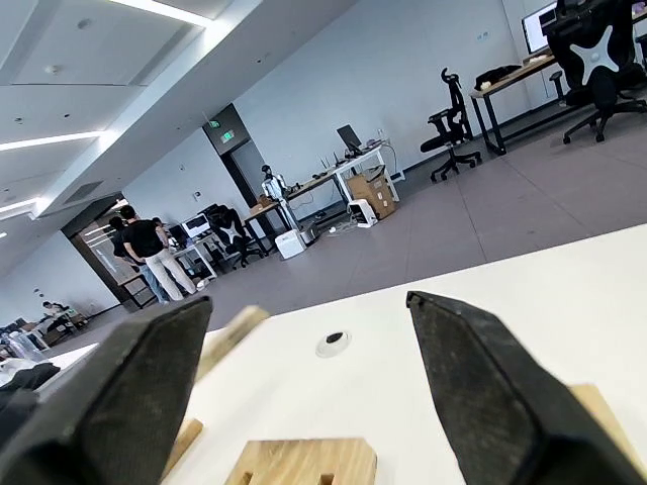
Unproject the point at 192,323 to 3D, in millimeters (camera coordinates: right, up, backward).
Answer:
(-34, -15, -83)

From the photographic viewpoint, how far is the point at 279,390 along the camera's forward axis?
1.342ft

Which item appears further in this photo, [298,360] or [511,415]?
[298,360]

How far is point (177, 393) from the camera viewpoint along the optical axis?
2.92 inches

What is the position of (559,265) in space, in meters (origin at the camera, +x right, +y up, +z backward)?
(0.281, 0.002, -0.360)

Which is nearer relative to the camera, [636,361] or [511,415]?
[511,415]

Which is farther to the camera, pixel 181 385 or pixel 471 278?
pixel 471 278

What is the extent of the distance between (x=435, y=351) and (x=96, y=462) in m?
0.077

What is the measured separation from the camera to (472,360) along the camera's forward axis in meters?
0.065

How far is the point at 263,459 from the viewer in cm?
24.2

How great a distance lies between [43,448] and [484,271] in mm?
473

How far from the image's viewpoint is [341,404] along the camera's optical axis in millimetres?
327

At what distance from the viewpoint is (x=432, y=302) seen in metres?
0.085

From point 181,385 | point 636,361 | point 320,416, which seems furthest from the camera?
point 320,416

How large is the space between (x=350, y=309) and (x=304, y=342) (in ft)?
0.298

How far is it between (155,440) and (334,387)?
31.6cm

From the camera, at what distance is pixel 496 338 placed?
64 mm

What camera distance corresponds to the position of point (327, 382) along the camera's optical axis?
1.226 feet

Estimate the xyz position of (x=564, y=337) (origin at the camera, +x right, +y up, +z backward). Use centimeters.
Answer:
(21.9, -6.3, -27.4)

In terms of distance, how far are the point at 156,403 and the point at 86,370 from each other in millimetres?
16

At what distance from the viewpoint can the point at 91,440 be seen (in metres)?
0.052

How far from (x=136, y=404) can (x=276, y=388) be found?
38.1cm

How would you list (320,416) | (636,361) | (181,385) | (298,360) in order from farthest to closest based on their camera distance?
1. (298,360)
2. (320,416)
3. (636,361)
4. (181,385)
